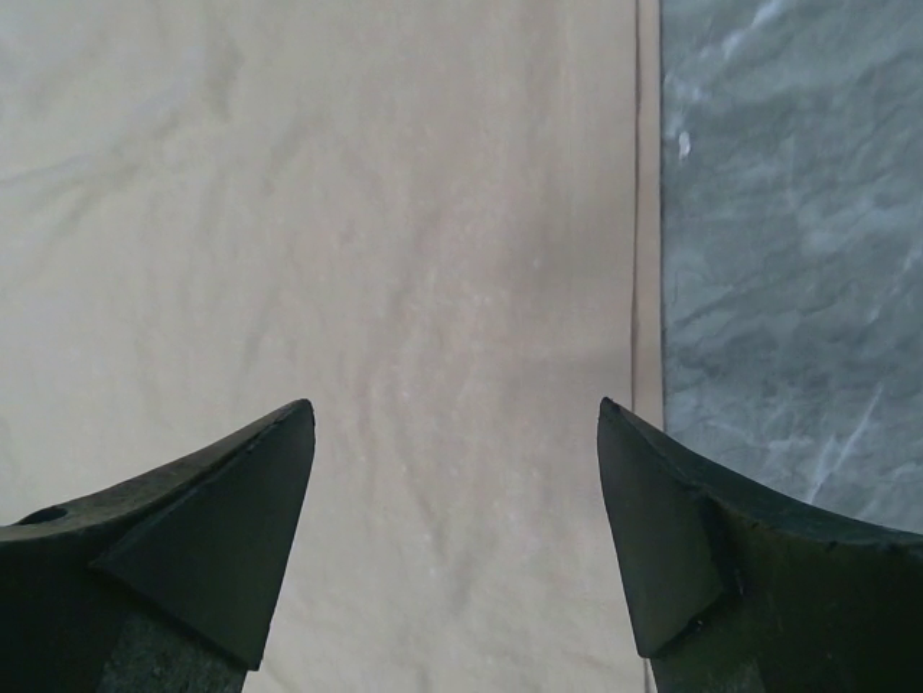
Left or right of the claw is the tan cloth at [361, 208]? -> Pretty sure it's left.
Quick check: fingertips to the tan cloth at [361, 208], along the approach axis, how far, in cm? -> Close to 10.7 cm.
